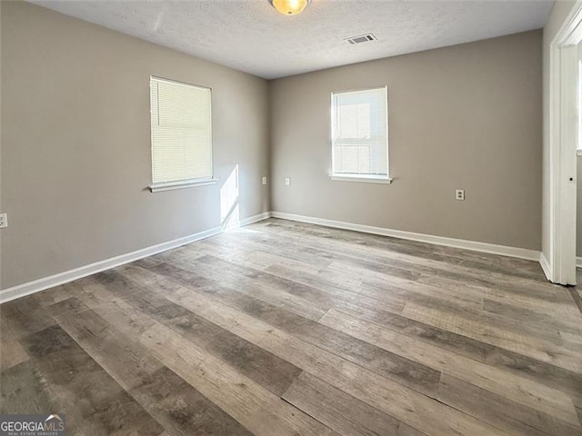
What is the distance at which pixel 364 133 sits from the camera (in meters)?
4.57

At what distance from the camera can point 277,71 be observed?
482cm

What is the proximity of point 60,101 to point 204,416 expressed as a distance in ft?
9.76

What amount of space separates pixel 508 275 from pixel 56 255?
430 cm

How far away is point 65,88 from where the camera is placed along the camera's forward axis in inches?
113

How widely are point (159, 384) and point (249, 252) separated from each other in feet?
7.37

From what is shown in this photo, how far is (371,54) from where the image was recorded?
13.1 feet

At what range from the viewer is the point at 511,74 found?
11.1 ft

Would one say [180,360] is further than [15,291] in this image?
No

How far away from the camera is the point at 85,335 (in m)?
2.09

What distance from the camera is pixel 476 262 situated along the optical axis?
3350mm

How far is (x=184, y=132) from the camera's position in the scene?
13.4ft

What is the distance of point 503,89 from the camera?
3.44 m

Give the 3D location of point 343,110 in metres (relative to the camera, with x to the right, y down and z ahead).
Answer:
(0.79, -1.64, 4.73)

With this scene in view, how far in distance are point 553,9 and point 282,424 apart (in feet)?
12.5

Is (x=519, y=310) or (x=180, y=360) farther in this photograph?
(x=519, y=310)

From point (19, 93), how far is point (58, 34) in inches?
26.1

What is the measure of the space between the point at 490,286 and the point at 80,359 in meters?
3.15

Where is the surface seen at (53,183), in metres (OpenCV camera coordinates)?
(-2.18, -0.32, 2.85)

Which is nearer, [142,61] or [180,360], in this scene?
[180,360]

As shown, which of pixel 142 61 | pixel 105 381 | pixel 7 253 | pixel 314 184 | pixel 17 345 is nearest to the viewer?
pixel 105 381

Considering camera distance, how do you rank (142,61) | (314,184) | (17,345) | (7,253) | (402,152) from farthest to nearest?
(314,184) → (402,152) → (142,61) → (7,253) → (17,345)

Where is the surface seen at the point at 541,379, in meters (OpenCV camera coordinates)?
(1.30, 0.84, 1.62)
